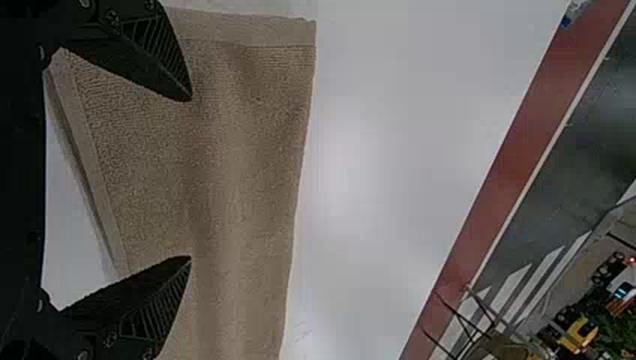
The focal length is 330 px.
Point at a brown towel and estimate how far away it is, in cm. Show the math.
Pixel: (188, 167)
Endpoints: (81, 177), (295, 193)
Span in pixels = √((295 − 81)² + (193 − 177)²) = 215 px
True span ≈ 15.9 cm
Distance = focal length × true span ÷ span in pixels = 330 × 15.9 ÷ 215 = 24.4 cm
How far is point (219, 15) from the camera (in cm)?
20.0
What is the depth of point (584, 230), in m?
4.711
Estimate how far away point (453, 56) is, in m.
0.327
